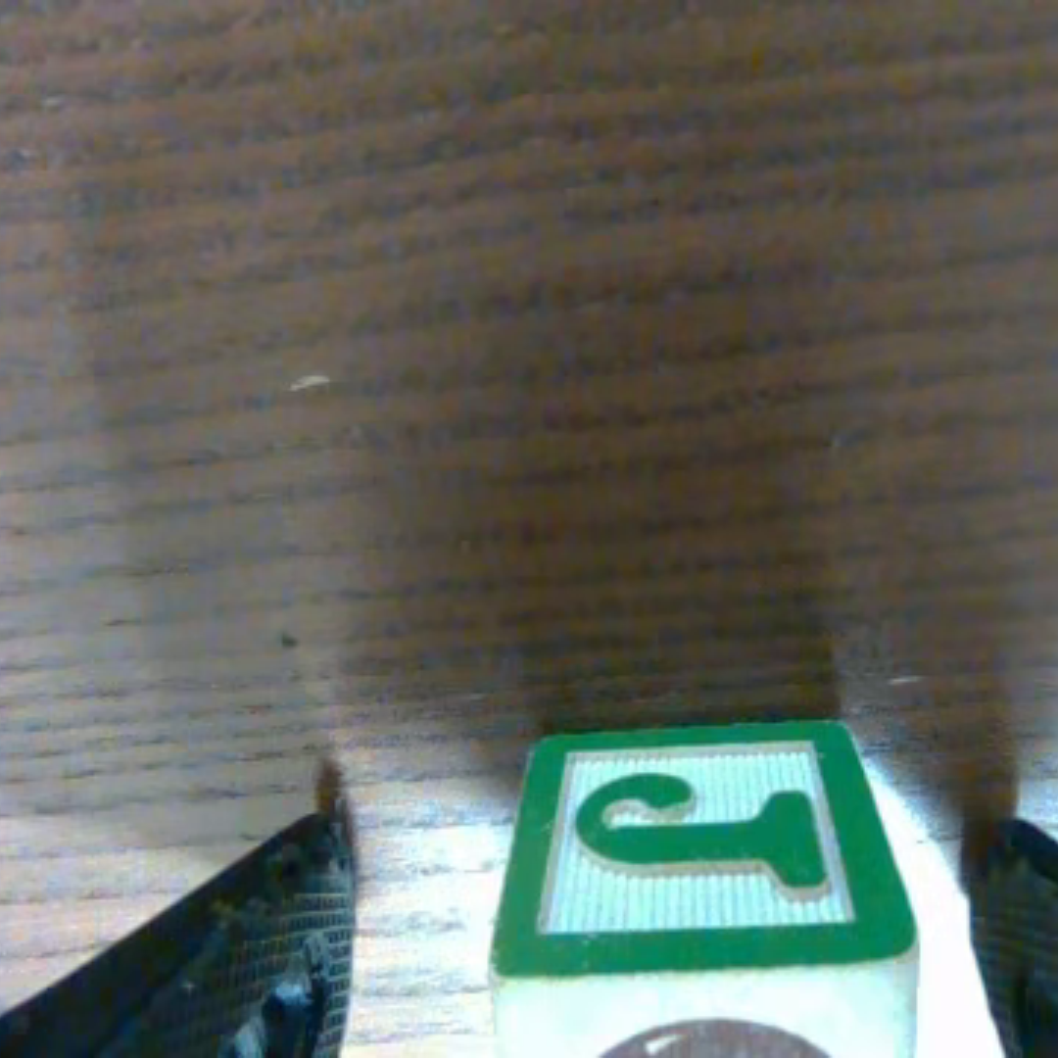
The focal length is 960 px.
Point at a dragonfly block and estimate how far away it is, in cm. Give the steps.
Pixel: (706, 936)
Opposite edges: (504, 890), (903, 890)
Apparent size = 903 - 504 = 399 px
True size ≈ 2.9 cm
Depth = focal length * true size / apparent size = 960 * 2.9 / 399 = 7.0 cm
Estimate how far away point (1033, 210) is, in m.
0.07
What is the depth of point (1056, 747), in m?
0.09
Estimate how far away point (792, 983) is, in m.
0.06
